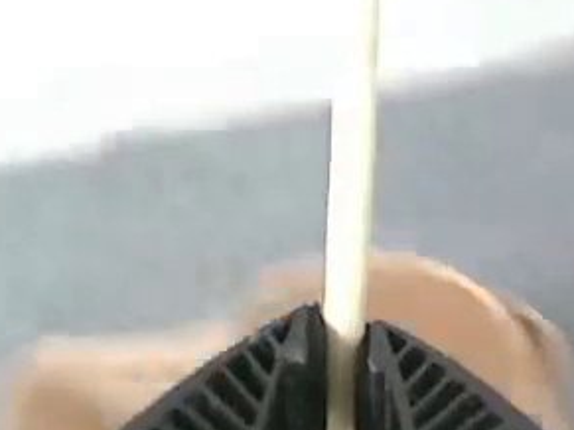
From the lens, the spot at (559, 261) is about 404 mm away.
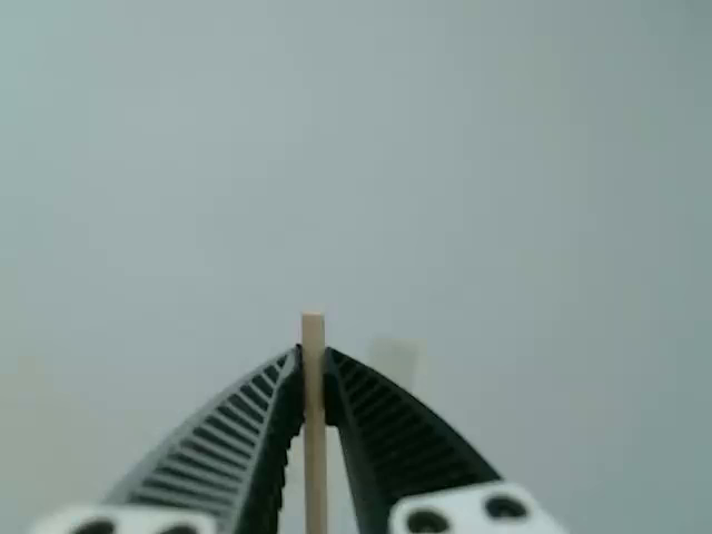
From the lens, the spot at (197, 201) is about 477 mm away.
